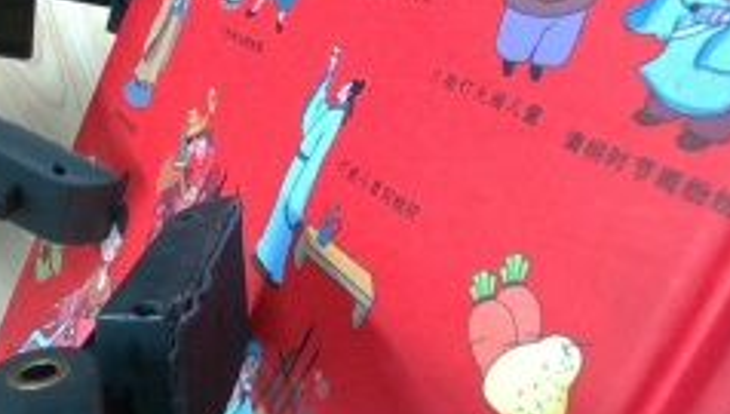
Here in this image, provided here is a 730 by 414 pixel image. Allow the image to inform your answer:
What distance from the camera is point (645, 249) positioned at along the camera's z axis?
0.057 metres

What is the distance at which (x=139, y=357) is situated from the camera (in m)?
0.065

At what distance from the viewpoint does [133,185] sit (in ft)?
0.520

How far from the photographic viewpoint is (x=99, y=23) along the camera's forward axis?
0.313 m

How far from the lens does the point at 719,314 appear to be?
0.052m

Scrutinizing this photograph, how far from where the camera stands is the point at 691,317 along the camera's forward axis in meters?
0.053

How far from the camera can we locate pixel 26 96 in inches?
11.60

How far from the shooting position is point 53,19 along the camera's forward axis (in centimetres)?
32.4

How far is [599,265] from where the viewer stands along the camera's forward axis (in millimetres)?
60
